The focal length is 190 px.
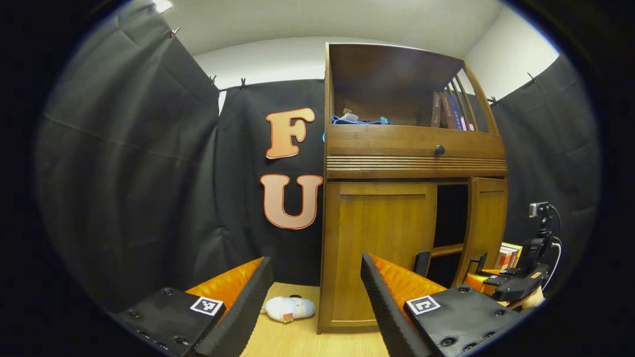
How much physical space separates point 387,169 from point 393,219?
0.138 meters

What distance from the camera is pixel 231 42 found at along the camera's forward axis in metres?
1.909

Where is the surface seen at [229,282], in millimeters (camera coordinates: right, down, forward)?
(-57, 77, 96)

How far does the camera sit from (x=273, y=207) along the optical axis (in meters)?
0.980

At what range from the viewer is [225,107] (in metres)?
1.081

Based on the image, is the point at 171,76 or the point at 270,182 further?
the point at 270,182

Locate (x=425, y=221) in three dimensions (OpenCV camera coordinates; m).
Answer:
(0.275, 0.128, 0.414)

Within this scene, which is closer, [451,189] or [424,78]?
[451,189]

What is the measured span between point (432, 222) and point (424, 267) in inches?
5.32

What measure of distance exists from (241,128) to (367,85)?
78.2cm

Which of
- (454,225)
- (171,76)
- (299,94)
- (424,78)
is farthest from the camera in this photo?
(299,94)

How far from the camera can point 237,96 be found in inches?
43.95

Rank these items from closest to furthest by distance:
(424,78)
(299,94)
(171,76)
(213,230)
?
(171,76), (424,78), (213,230), (299,94)

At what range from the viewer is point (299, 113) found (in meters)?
1.034

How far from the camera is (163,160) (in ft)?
1.958

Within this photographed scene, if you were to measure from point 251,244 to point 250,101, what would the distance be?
103.2cm

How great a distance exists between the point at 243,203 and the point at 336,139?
0.768 metres

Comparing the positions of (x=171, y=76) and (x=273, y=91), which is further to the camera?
(x=273, y=91)

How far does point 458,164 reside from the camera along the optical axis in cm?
40.5

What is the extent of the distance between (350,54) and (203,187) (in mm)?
1009

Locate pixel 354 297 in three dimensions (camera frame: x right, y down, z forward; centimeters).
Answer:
(10.2, 37.1, 41.5)

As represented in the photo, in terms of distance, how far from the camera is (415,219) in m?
0.419

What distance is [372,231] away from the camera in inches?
16.89
